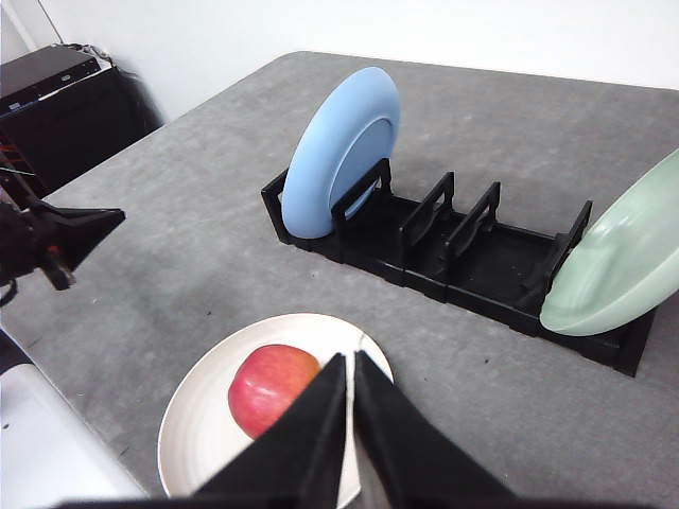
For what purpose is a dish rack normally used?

A dish rack is normally used to hold dishes upright while they dry or are stored.

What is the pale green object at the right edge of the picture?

A pale green plate.

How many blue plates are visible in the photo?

There is one blue plate.

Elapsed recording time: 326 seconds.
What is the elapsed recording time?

The elapsed recording time is 326 seconds.

Depth estimate for the black rack at [467, 266], please. A rough figure will do.

Looks like 20 inches.

